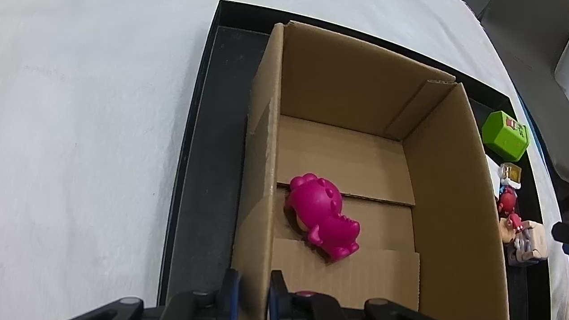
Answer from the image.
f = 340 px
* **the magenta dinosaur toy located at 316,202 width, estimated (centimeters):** 3
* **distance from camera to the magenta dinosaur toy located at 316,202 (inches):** 8
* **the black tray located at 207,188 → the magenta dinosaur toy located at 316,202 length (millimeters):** 80
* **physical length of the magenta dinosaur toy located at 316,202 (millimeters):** 60
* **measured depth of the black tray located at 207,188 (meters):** 0.24
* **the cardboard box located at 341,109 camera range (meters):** 0.25
